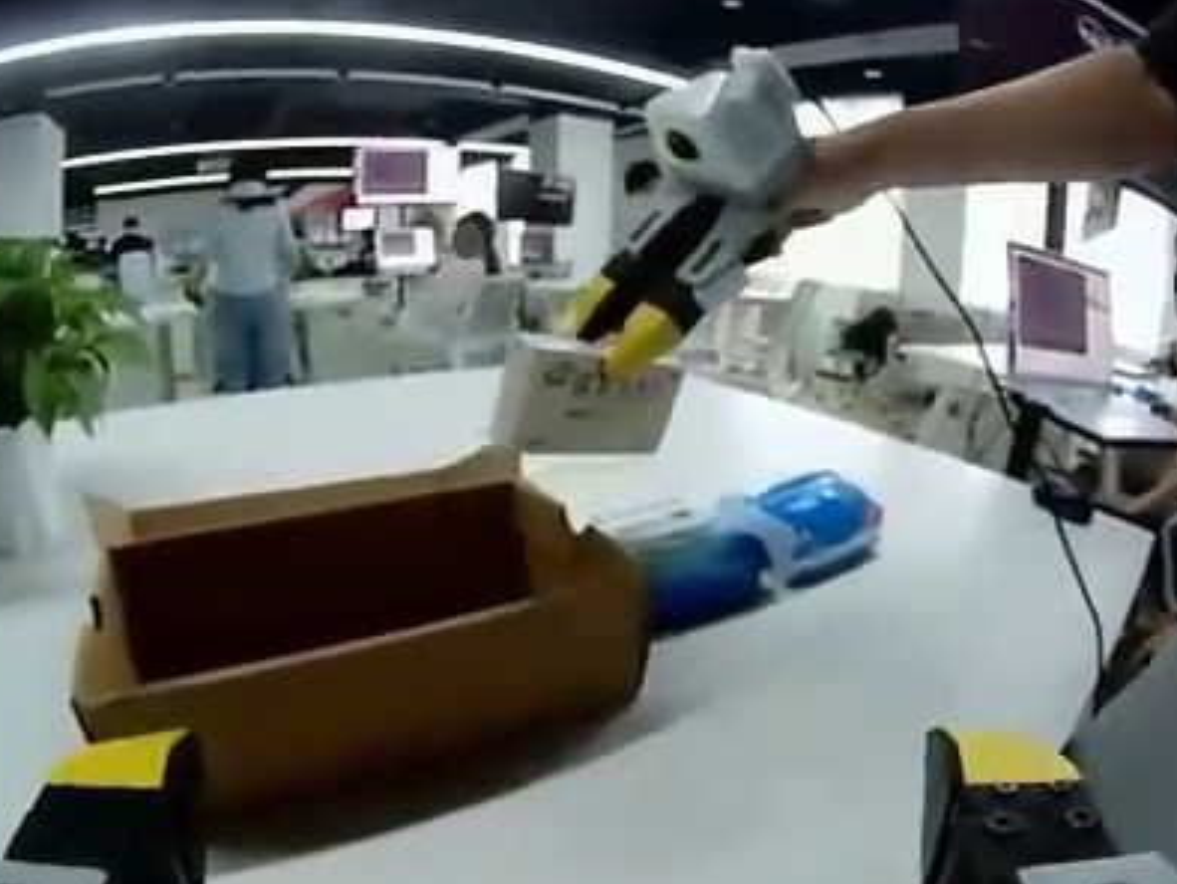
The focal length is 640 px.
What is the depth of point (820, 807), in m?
0.267
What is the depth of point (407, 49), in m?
4.384
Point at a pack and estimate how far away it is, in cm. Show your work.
Pixel: (584, 398)
Opposite edges: (574, 456), (597, 351)
Apparent size = sqrt((597 - 574)**2 + (456 - 351)**2) = 107 px
Actual size ~ 6.4 cm
Depth = focal length * actual size / apparent size = 640 * 6.4 / 107 = 38.3 cm
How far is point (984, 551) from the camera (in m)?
0.534
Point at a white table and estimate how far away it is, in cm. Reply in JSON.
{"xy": [769, 792], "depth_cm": 28.0}
